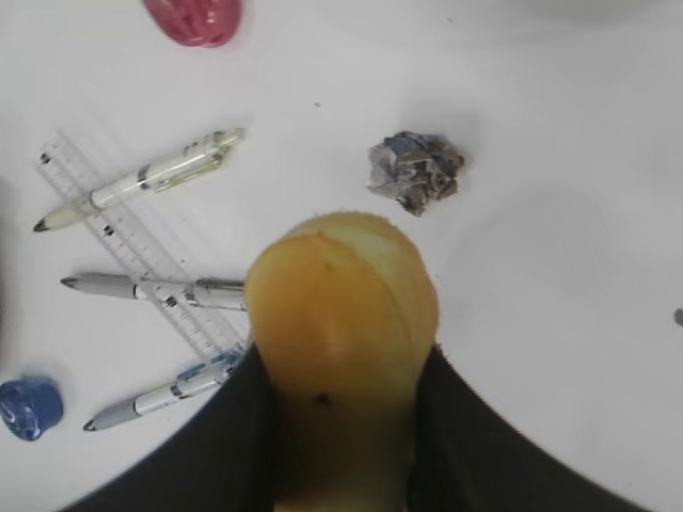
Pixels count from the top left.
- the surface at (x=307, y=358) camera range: 8.6 cm
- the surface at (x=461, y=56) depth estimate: 21.2 cm
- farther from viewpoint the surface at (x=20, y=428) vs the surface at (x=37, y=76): the surface at (x=20, y=428)
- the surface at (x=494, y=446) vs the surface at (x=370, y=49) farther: the surface at (x=370, y=49)
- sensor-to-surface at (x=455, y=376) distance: 9.4 cm
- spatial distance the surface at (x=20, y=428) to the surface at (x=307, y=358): 34.4 cm
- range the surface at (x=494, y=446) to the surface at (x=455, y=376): 2.2 cm
